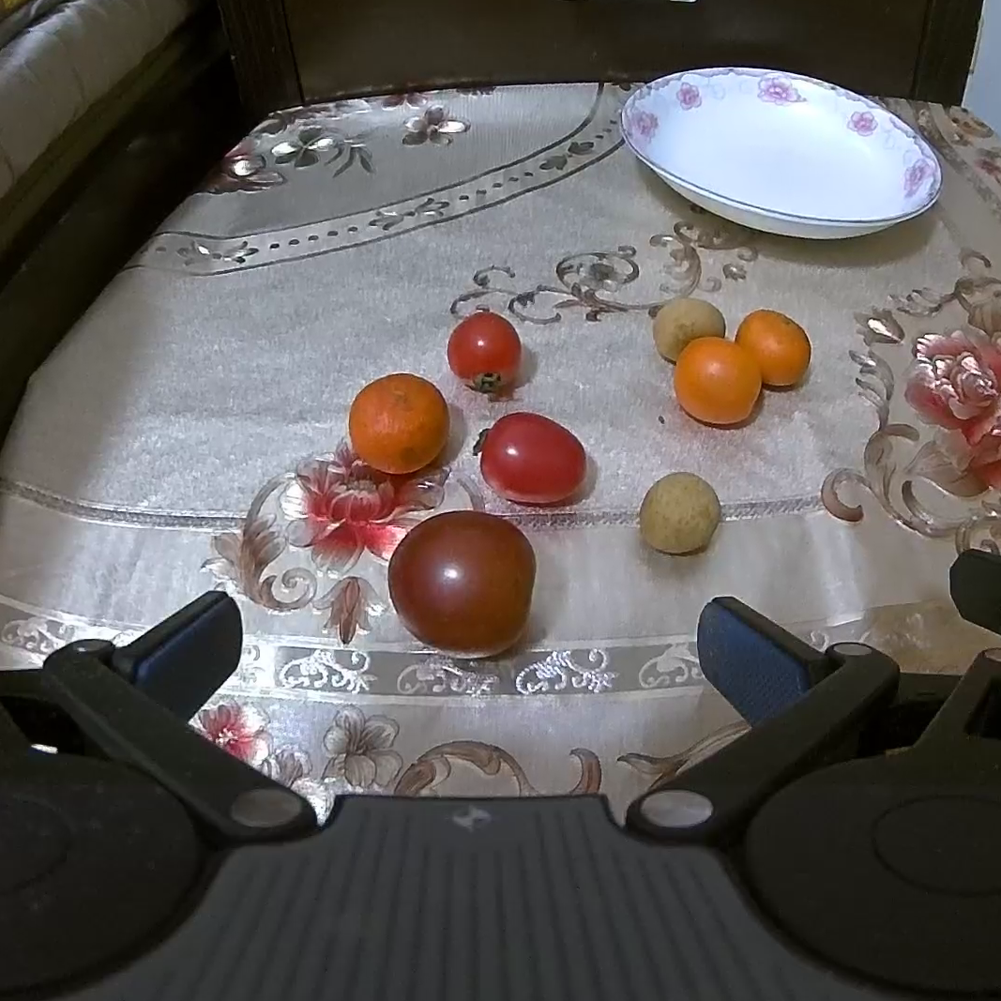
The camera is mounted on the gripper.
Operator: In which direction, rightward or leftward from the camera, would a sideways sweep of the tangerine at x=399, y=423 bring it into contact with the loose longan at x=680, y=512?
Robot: Rightward
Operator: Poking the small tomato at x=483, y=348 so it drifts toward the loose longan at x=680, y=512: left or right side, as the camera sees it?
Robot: Left
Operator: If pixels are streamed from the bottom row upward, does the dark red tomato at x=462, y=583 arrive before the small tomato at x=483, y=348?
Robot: Yes
